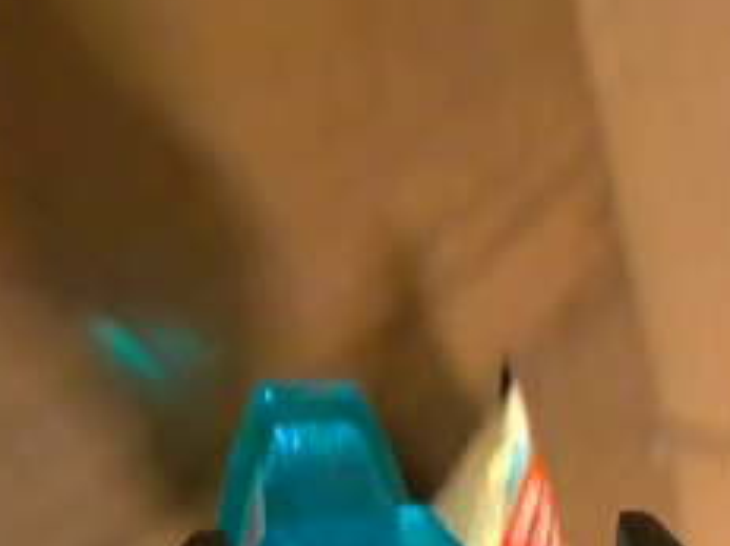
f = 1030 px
1. Less than 0.35 meters between the lens and the point at x=165, y=102?
yep
2. The point at x=159, y=465 is how far from the camera? Use meters. A rough figure will do. Leave out the unit.
0.25
3. I need to know which is nearer the camera, the point at x=361, y=209 or the point at x=39, y=197.
point at x=39, y=197
4. How far away does the point at x=181, y=373 sit from the point where this was shot? Use meters. A rough figure will do. Leave out the unit.
0.25
5. distance camera the point at x=194, y=83
Use meters. A rough figure will do. Leave out the unit.
0.25
